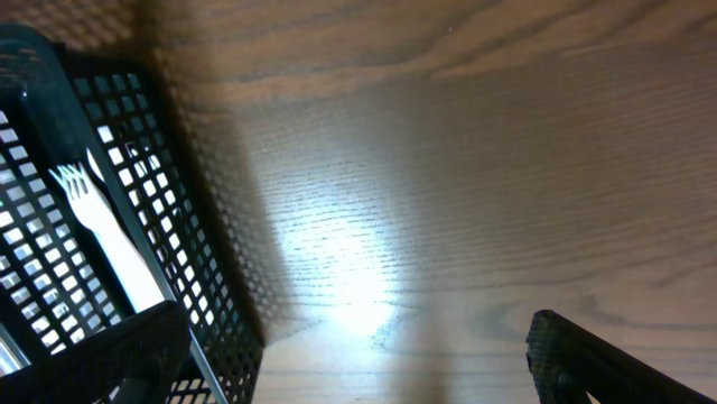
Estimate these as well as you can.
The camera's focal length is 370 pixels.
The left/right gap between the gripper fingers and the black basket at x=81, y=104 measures 13.0 cm left.
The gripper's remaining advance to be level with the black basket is 10.1 cm.
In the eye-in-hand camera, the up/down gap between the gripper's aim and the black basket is 4.1 cm up.
